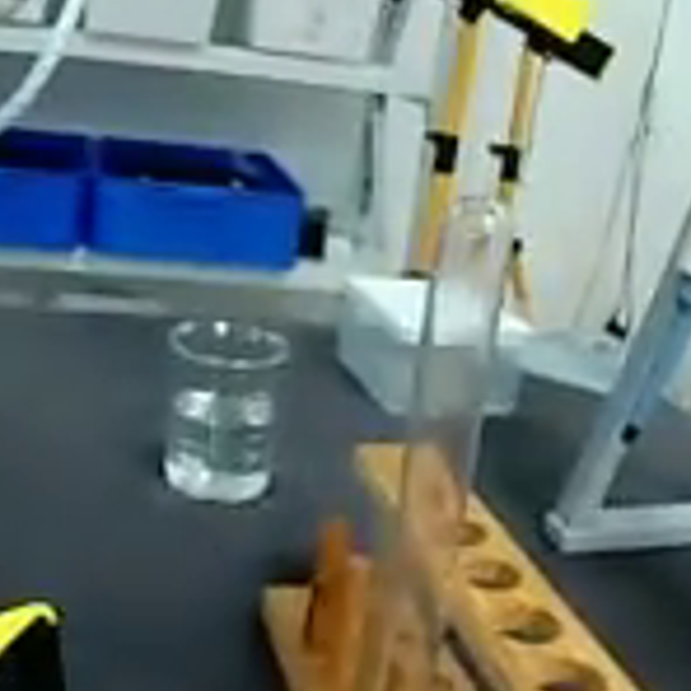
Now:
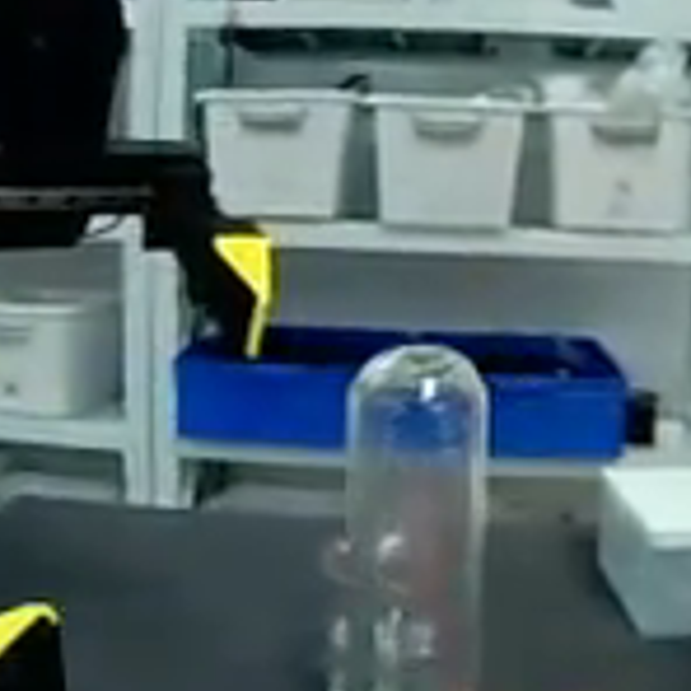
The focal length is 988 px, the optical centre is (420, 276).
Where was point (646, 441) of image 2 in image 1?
[317, 253]
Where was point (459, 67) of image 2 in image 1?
out of view
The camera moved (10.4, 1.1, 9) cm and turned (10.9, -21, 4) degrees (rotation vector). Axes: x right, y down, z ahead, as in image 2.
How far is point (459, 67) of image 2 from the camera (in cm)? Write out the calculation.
Same point in image 1: out of view, so can't triangulate
Depth: about 222.9 cm
